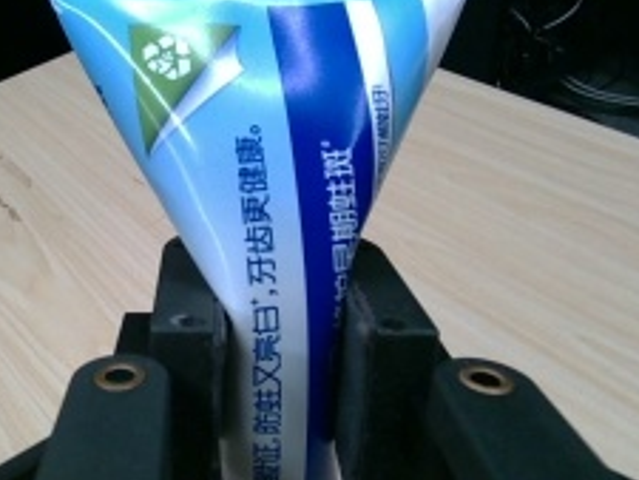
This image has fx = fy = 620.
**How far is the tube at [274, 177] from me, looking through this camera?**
3.1 inches.

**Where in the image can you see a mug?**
Can't see any mug.

